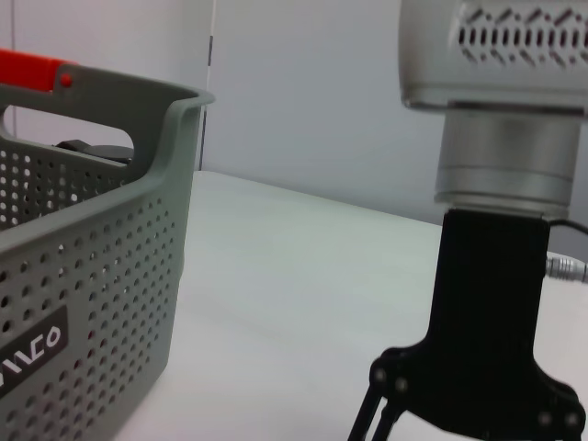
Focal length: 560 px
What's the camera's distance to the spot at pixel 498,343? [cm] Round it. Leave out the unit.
22
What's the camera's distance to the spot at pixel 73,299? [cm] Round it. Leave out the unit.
25
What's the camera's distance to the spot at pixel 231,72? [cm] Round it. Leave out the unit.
86
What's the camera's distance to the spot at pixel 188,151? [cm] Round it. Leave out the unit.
33
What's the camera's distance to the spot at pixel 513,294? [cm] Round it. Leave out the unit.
22
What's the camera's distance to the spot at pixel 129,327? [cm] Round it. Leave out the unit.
31
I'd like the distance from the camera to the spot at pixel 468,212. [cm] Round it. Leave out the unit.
23
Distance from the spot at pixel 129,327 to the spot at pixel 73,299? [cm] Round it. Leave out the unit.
6
